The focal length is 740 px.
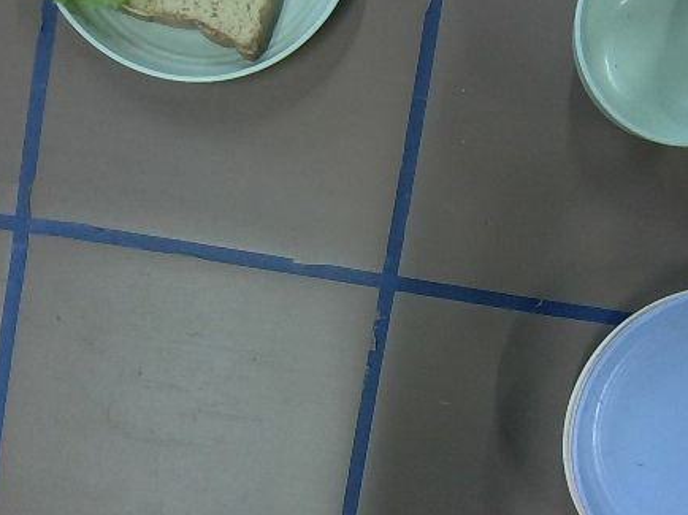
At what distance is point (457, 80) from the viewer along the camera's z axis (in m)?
0.483

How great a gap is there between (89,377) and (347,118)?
242 millimetres

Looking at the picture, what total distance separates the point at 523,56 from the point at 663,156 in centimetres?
11.4

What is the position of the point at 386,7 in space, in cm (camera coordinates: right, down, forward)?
(2.7, -16.2, 48.3)

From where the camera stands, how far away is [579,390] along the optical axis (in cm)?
45.9

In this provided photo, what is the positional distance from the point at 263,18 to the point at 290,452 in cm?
27.9

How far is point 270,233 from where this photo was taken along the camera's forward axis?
0.488m

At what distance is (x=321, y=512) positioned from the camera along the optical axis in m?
0.491

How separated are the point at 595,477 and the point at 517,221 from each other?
0.177m

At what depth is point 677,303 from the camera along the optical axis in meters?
0.446

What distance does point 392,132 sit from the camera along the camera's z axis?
0.485 meters

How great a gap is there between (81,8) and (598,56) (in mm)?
323

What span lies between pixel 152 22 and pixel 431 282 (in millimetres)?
243

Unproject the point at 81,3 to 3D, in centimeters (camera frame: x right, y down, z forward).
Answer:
(-16.1, -15.5, 46.7)

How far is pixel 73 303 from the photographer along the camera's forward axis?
0.492m

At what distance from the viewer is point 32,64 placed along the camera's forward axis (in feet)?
1.609

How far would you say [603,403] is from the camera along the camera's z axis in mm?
470

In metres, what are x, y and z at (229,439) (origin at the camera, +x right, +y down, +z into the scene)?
(-0.077, 0.122, 0.492)
